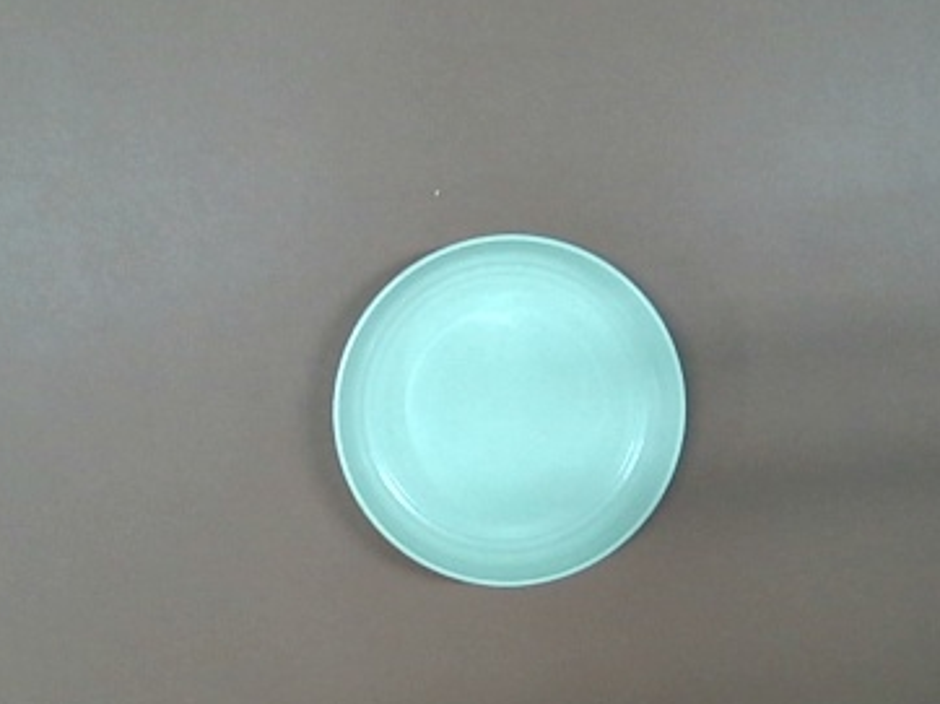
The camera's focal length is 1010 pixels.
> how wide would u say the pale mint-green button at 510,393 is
Maybe 18.2 centimetres.
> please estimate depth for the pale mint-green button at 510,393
Its depth is about 53.8 centimetres.
